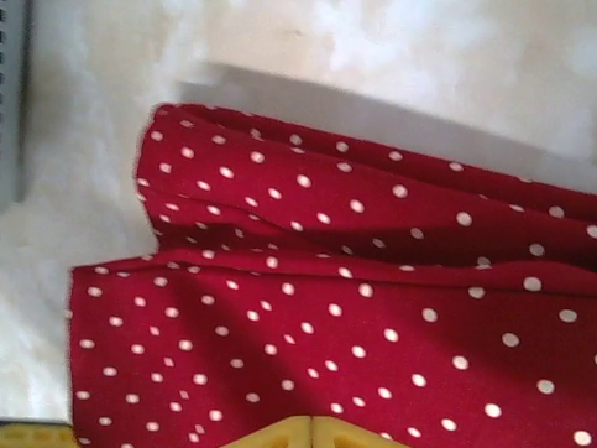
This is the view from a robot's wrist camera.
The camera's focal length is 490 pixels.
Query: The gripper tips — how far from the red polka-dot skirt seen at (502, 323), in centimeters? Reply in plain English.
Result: Measured from the fingertips, the red polka-dot skirt seen at (502, 323) is 5.5 cm away.
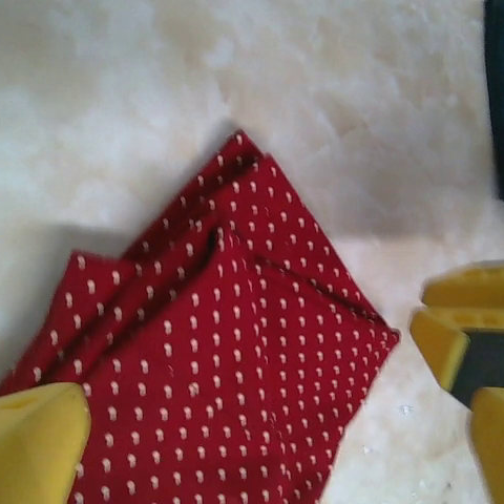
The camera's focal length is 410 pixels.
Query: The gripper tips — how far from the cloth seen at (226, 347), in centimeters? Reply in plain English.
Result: Measured from the fingertips, the cloth seen at (226, 347) is 12.5 cm away.
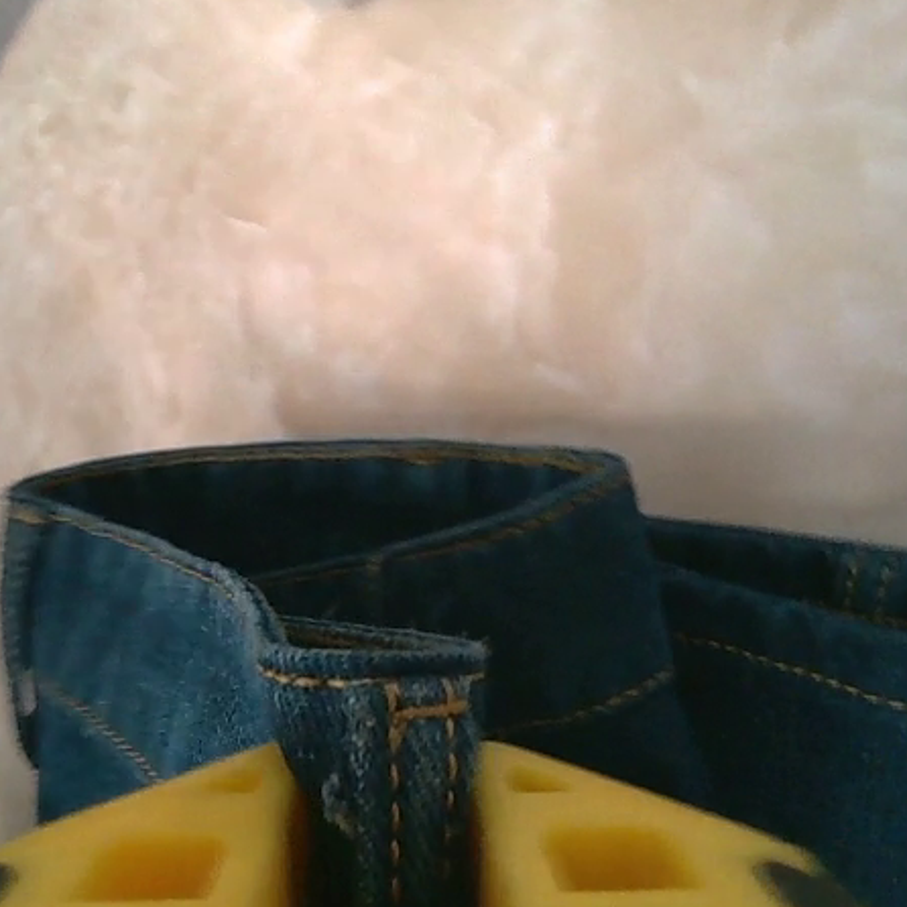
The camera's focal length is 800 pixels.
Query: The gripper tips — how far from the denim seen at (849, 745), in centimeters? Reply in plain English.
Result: Measured from the fingertips, the denim seen at (849, 745) is 11.3 cm away.
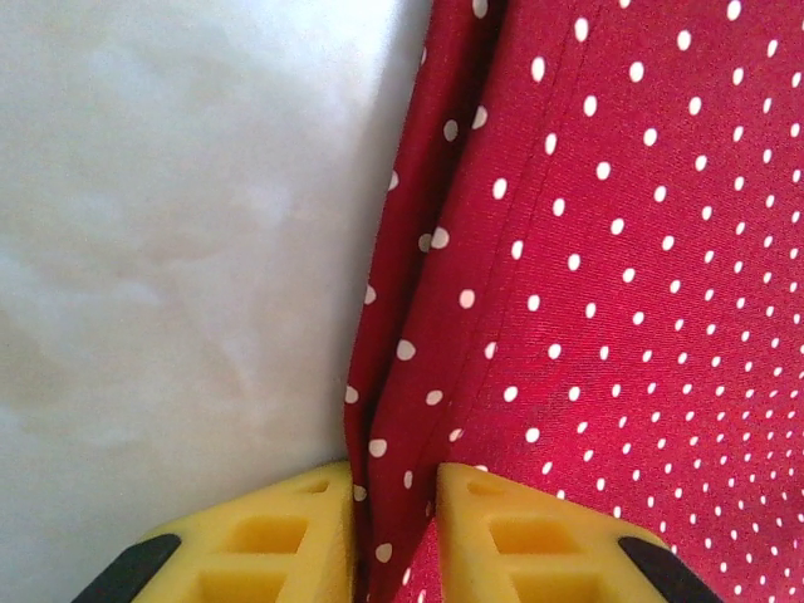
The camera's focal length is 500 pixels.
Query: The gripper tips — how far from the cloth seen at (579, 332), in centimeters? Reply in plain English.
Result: Measured from the fingertips, the cloth seen at (579, 332) is 4.7 cm away.
